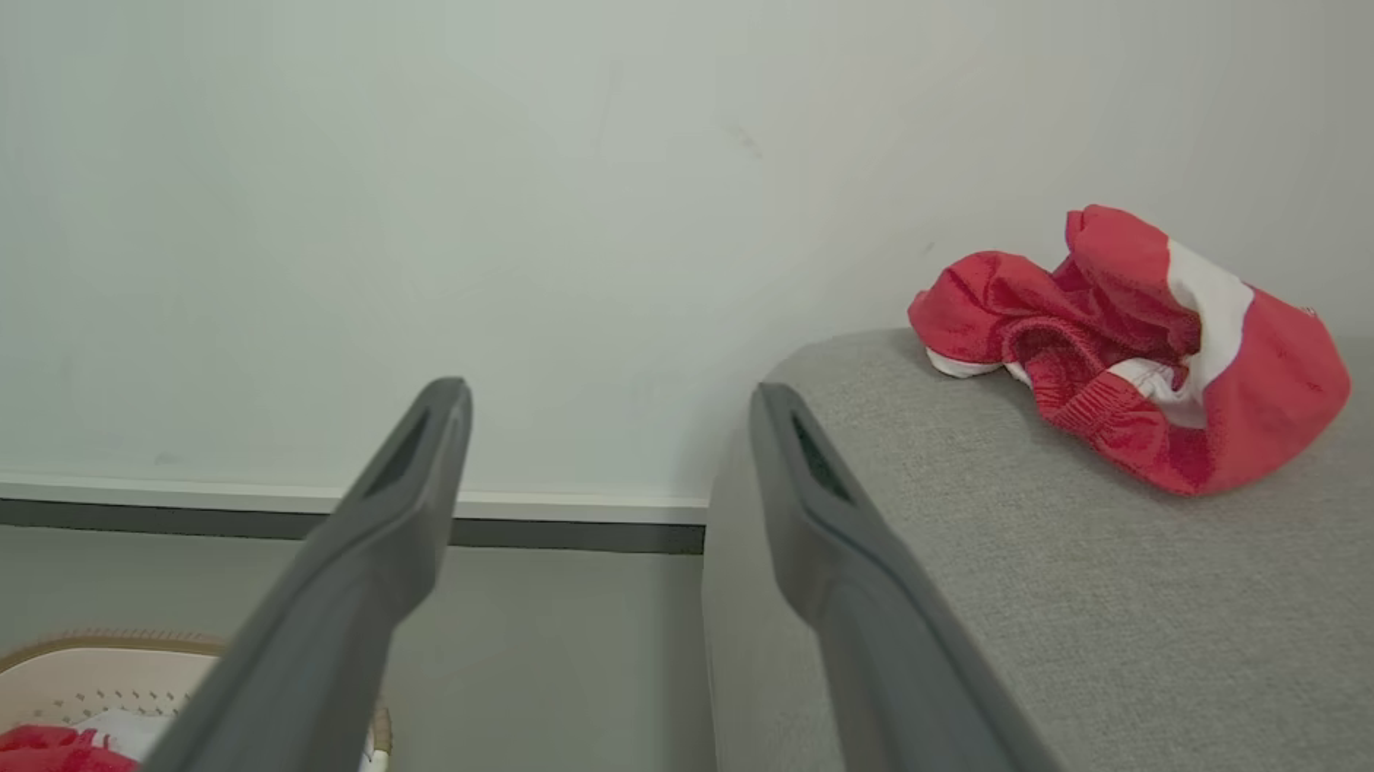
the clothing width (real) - 9 cm.
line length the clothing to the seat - 12 cm.
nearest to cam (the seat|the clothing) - The seat.
